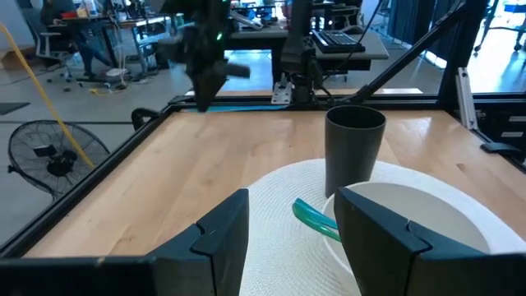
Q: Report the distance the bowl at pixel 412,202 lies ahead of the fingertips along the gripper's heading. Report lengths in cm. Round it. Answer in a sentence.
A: Measured along the approach axis, the fingertips are short of the bowl at pixel 412,202 by 18 cm.
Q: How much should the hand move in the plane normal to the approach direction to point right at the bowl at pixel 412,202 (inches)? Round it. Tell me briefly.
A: Move the gripper 6 in right and 4 in down.
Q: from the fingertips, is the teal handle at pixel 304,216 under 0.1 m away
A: no
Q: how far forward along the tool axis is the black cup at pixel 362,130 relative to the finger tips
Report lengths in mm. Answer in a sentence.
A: Ignoring sideways offset, the black cup at pixel 362,130 is ahead of the fingertips along the gripper's axis by 208 mm.
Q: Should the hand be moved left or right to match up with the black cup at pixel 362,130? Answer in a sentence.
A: The lateral correction needed for the black cup at pixel 362,130 is to the right.
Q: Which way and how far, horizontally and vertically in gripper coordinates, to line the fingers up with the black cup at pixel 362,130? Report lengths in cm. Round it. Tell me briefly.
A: Move the gripper 10 cm right and 3 cm down.
